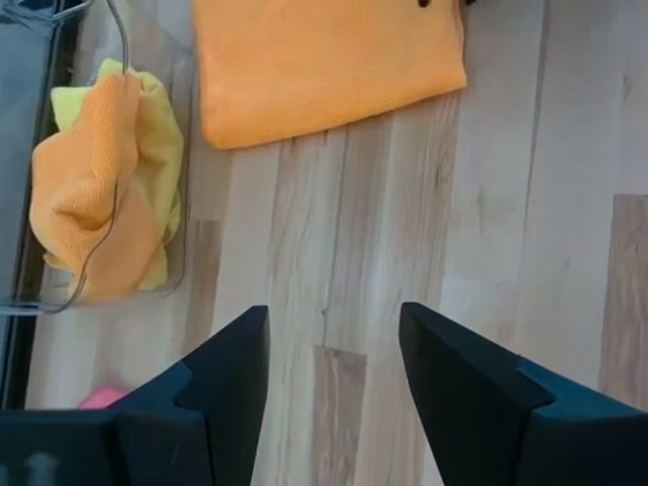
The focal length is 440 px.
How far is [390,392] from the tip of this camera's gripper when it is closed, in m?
0.202

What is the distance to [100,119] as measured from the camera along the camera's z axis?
0.283m

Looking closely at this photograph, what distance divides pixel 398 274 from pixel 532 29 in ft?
0.574

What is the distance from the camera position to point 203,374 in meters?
0.067

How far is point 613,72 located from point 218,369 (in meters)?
0.292

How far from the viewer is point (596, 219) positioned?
0.849 ft

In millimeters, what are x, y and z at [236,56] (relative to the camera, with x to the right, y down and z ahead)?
(-67, -142, 329)

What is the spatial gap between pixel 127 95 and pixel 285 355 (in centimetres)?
21.8

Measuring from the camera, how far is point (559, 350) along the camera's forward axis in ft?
0.847

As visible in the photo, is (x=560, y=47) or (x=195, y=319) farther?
(x=195, y=319)

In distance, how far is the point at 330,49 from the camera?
30.8 cm

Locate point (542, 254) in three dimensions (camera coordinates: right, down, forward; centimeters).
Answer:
(12.8, 0.7, 26.7)

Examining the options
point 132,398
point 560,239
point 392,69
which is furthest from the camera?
point 392,69

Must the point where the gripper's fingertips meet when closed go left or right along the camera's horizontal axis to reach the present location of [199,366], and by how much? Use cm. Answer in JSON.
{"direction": "left", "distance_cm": 2.2}

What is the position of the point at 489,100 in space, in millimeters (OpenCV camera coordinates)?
(105, -91, 288)

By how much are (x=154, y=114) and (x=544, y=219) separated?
291 millimetres

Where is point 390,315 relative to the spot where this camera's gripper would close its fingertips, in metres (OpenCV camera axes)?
(0.042, 0.028, 0.187)

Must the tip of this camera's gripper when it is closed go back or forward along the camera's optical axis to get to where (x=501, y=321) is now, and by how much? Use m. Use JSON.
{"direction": "forward", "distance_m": 0.161}

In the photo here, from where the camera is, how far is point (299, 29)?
31.8 cm

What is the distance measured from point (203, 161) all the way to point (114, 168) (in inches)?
3.75

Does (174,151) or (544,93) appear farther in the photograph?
(174,151)

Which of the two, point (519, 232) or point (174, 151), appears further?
point (174, 151)

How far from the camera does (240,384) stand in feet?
0.238

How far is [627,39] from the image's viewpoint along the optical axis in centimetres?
26.3

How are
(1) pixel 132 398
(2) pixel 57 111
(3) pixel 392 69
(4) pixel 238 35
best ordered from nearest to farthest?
(1) pixel 132 398 < (3) pixel 392 69 < (4) pixel 238 35 < (2) pixel 57 111

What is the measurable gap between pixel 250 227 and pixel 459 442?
0.286 metres

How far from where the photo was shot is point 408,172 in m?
0.303
